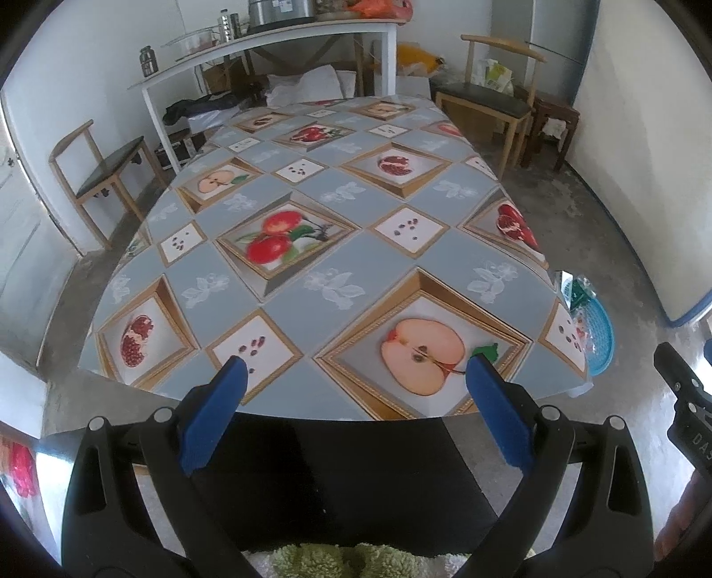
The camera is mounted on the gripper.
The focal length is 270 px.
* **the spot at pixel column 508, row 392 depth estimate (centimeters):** 7.8
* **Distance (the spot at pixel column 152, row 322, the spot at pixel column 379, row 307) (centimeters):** 24.5
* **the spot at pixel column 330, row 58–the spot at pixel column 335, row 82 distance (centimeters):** 62.2
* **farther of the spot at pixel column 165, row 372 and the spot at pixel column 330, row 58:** spot at pixel column 330, row 58
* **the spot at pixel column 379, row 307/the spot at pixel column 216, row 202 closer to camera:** spot at pixel column 379, row 307
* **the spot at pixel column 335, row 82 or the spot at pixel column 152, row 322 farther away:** spot at pixel column 335, row 82
